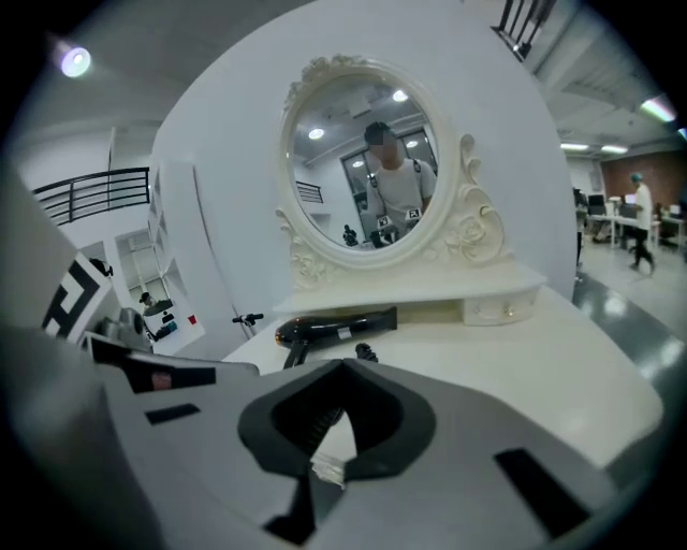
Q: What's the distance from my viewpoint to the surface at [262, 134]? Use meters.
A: 0.465 meters
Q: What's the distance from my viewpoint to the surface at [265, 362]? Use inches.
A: 15.1 inches
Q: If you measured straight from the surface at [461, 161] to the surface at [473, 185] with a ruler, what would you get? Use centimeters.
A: 6.2 centimeters
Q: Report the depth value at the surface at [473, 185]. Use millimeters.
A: 283 millimeters
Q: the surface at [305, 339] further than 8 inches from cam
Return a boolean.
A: True
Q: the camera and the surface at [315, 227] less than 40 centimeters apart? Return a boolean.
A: False
